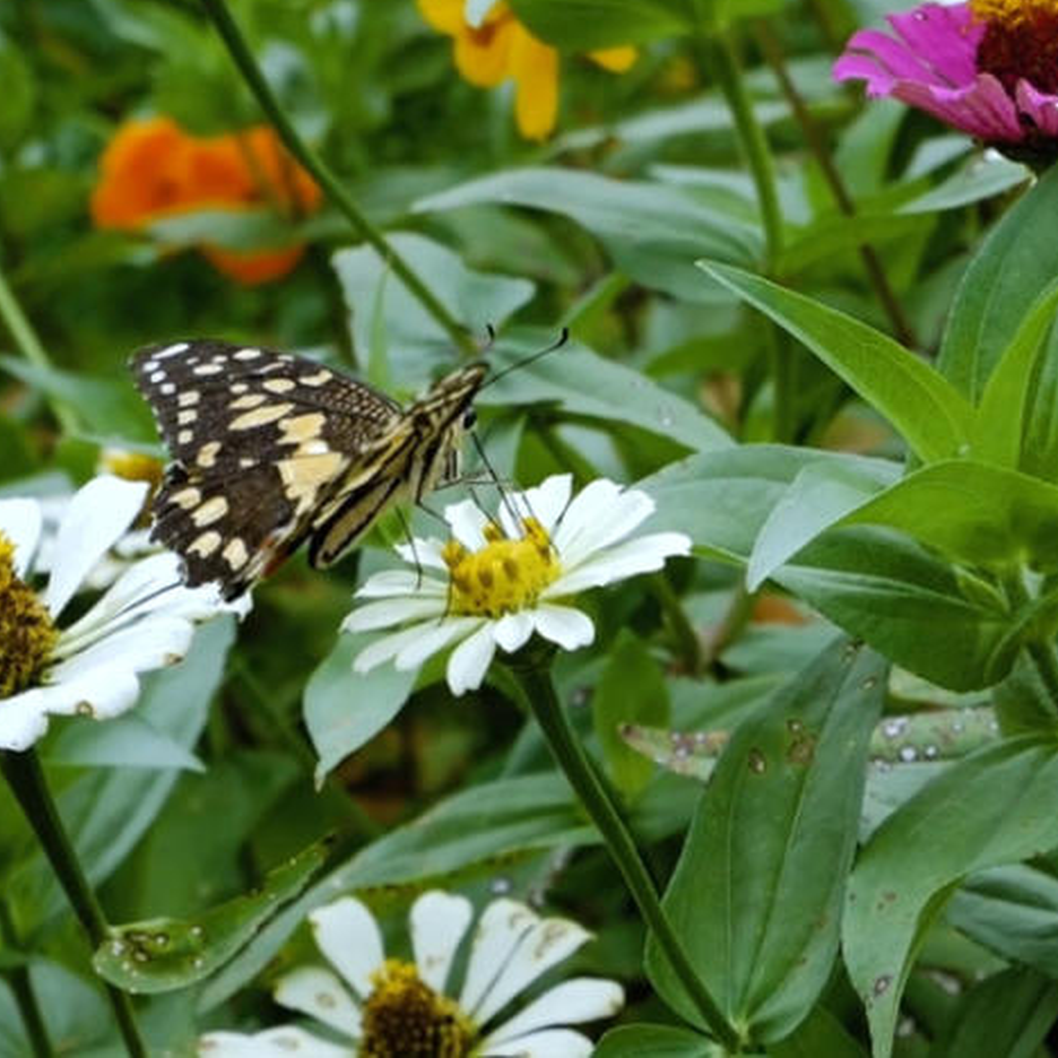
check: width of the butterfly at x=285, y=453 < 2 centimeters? no
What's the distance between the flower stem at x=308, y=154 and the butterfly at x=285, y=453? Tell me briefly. approx 8.0 centimeters
